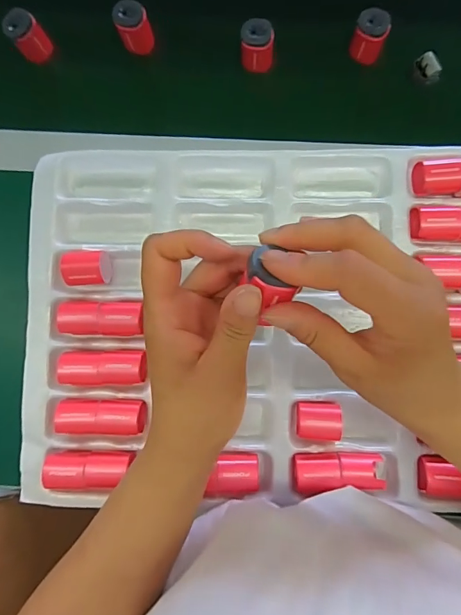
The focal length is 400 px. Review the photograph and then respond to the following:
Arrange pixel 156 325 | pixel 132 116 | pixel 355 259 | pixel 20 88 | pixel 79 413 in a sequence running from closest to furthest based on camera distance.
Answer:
pixel 355 259, pixel 156 325, pixel 79 413, pixel 20 88, pixel 132 116

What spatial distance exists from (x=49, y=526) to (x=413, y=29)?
2.486 ft

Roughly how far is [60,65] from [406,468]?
136.2 cm

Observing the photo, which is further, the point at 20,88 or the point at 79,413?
the point at 20,88

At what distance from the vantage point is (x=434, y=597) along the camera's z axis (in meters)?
0.20

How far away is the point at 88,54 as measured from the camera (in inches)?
46.62

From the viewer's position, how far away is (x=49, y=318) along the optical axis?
371 millimetres

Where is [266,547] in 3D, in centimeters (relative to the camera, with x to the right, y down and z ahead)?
(2.1, 13.5, 23.5)

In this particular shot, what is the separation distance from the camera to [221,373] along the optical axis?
21.5cm

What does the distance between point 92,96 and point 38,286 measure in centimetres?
113.3

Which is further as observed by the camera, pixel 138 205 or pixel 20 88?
pixel 20 88

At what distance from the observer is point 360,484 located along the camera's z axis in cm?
33.4

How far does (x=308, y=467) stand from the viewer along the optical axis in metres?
0.34

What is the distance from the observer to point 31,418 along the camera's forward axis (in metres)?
0.37

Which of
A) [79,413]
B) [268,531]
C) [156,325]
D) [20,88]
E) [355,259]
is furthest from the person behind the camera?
[20,88]

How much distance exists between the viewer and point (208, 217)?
0.40m

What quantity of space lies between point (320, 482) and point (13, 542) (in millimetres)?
275

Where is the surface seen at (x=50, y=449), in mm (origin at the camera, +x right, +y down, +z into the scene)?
(-157, 123, 365)

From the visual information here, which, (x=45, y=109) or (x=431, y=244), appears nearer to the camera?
(x=431, y=244)

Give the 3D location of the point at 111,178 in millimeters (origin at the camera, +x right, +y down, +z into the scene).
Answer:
(-115, -125, 391)

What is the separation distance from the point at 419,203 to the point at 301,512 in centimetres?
27.3

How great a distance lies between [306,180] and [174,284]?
213mm

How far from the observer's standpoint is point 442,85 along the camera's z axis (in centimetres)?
54.3
